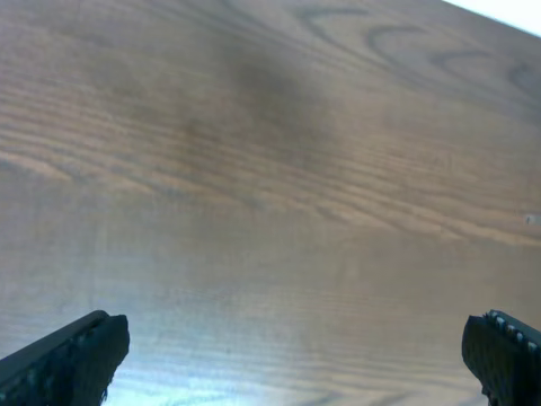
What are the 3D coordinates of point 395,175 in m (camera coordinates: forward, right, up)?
(0.437, 0.152, 0.034)

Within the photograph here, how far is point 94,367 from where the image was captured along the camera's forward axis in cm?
8.9

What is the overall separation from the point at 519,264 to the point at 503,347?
47.1 cm

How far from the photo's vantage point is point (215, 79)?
1.327 feet

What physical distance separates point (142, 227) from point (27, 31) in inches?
8.59

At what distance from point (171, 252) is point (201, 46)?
8.82 inches

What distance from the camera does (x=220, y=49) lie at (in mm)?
412

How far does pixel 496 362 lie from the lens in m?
0.08

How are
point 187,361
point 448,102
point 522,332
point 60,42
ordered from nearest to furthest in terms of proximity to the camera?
point 522,332 → point 187,361 → point 60,42 → point 448,102

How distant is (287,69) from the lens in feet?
1.41

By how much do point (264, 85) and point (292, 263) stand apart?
7.95 inches

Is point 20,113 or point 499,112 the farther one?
point 499,112

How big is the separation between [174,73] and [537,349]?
0.40m

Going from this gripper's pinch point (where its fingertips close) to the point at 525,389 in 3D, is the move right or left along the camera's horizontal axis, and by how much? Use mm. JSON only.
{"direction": "right", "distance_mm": 48}

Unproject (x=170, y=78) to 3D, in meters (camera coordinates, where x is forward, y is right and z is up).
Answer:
(0.392, -0.104, 0.131)

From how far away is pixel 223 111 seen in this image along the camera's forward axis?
1.311 ft

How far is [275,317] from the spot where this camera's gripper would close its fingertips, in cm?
28.8

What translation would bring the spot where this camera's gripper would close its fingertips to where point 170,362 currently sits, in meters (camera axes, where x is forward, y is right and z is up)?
(0.246, -0.097, -0.112)

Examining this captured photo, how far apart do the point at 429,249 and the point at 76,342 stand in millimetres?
421

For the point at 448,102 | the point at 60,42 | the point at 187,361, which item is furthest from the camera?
the point at 448,102

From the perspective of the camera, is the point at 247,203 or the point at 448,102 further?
the point at 448,102

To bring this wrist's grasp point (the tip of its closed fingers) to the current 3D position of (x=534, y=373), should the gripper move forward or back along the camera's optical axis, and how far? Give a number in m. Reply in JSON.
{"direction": "back", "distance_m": 0.025}

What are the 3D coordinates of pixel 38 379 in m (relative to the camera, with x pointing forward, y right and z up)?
(0.071, -0.043, -0.033)

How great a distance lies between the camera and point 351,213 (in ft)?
1.35

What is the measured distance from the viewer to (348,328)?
38.7 centimetres

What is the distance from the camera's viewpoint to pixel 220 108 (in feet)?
1.31

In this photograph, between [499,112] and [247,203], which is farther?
[499,112]
